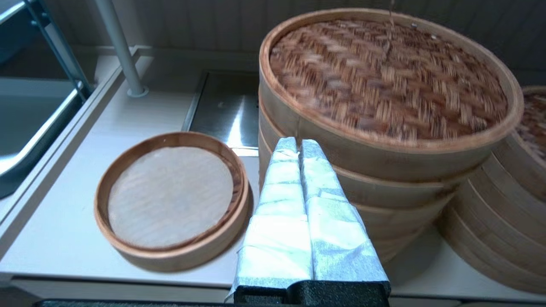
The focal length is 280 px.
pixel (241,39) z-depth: 85.3 centimeters.
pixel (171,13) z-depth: 80.4 centimeters.
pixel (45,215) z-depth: 53.0 centimeters.
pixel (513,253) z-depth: 43.0 centimeters.
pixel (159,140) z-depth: 58.4 centimeters.
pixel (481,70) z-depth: 29.2 centimeters.
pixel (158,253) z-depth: 42.4 centimeters.
